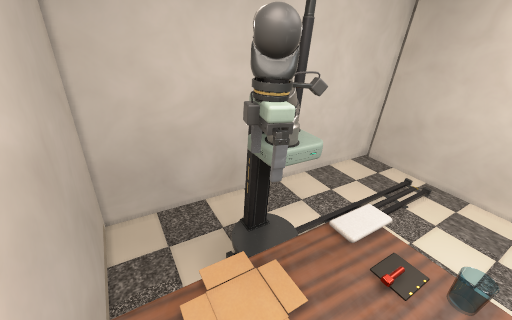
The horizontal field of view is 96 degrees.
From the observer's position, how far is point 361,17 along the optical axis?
2.129 meters

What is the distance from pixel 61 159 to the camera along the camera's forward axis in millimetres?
893

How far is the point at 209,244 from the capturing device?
63.56 inches

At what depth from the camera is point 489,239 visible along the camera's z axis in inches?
73.07

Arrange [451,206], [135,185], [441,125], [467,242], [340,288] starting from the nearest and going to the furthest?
[340,288], [135,185], [467,242], [451,206], [441,125]

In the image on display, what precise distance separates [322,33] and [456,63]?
1363 millimetres

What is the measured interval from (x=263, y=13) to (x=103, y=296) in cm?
140.0

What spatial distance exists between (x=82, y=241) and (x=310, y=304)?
3.059 ft

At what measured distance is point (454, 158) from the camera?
7.684ft

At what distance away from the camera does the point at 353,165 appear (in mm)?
2877

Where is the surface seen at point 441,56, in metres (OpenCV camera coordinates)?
(1.833, -1.023, 2.281)

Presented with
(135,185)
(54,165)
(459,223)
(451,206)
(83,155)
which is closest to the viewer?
(54,165)

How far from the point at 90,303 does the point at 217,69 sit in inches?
57.27

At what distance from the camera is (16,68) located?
633mm

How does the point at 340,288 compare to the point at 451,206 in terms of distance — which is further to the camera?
the point at 451,206

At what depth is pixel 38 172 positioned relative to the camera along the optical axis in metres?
0.631

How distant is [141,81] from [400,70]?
2.686 meters

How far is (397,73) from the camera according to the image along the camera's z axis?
2652 mm

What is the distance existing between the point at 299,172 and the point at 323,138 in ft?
1.523

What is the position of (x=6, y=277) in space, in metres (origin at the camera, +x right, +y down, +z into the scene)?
(-0.420, 0.198, 0.389)

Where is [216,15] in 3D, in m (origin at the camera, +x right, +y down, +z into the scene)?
(-0.255, -0.933, 1.490)

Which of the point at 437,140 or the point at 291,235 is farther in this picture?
the point at 437,140

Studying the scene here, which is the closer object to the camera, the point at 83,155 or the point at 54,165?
the point at 54,165
